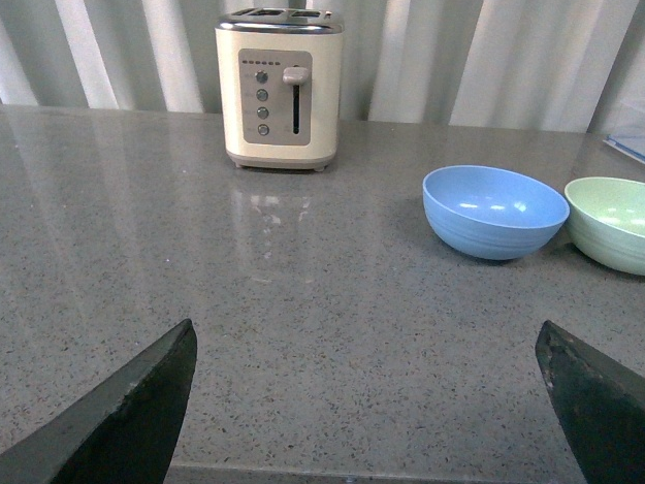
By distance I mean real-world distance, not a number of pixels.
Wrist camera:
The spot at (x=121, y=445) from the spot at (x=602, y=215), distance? 0.50 meters
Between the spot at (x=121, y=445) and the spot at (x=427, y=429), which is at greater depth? the spot at (x=427, y=429)
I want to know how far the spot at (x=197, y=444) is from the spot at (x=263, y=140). 0.38 meters
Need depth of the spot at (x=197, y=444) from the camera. 0.23 meters
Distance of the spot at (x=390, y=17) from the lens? 0.70 meters
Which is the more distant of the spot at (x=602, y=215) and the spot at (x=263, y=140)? the spot at (x=263, y=140)
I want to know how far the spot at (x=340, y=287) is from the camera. 0.35 meters
